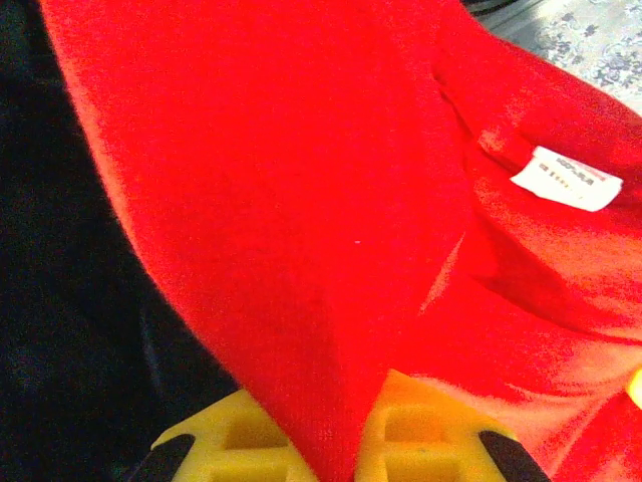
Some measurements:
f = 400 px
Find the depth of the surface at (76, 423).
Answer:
16.2 centimeters
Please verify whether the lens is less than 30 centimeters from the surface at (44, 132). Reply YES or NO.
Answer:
YES
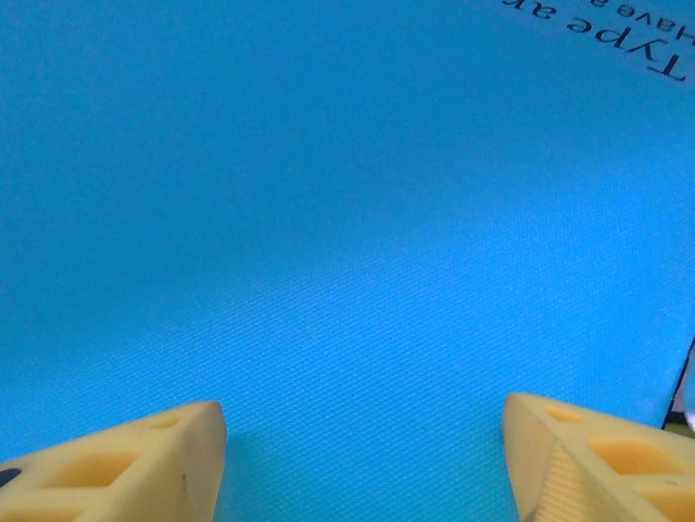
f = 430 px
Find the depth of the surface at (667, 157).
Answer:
12.6 centimeters
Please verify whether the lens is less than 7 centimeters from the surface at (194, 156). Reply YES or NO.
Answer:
NO
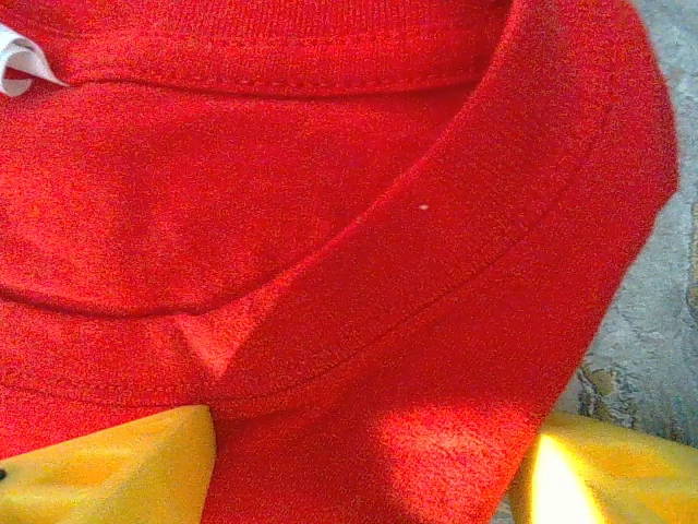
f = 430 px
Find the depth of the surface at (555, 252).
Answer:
8.2 centimeters
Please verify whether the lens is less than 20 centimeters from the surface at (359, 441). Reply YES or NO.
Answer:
YES
